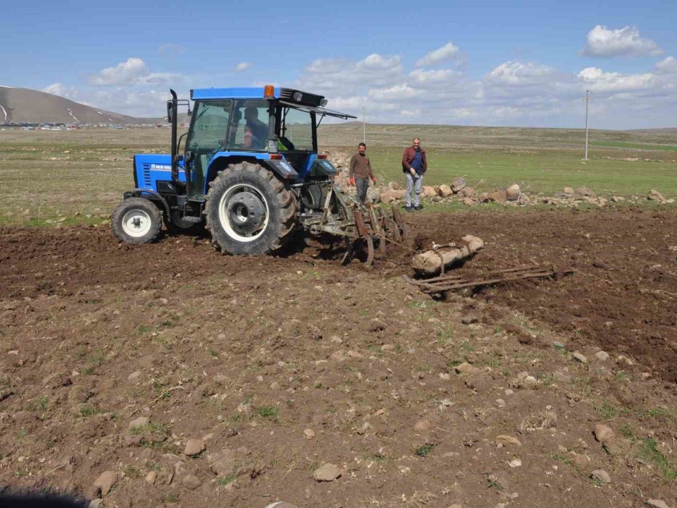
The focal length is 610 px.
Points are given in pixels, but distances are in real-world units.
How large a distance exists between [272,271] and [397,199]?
9266 mm

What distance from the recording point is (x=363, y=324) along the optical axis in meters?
6.32

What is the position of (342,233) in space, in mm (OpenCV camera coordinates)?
(52, -291, 8914)

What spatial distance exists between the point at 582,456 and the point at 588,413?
0.66 meters

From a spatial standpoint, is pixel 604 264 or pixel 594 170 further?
pixel 594 170

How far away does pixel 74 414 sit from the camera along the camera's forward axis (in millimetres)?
4447

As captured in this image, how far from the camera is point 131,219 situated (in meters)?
10.3

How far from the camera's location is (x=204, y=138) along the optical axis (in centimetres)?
958

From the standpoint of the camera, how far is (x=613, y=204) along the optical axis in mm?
16620

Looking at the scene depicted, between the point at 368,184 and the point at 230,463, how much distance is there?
39.0 feet

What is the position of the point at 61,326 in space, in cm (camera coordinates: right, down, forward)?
(-273, 71, 608)

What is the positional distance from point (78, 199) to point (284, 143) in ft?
29.0

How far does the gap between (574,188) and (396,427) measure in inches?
724

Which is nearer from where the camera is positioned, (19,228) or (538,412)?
(538,412)

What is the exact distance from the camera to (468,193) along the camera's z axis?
696 inches

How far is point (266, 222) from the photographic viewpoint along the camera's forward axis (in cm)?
911

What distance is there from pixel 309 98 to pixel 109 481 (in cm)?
700

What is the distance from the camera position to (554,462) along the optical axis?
12.9 feet

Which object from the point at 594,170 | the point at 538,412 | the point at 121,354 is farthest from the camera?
the point at 594,170

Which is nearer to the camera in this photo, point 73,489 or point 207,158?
point 73,489

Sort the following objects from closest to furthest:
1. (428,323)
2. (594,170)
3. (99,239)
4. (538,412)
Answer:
(538,412) < (428,323) < (99,239) < (594,170)

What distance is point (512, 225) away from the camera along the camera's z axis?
43.2ft

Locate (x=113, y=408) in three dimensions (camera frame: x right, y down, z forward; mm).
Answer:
(-1666, 1142, 4562)
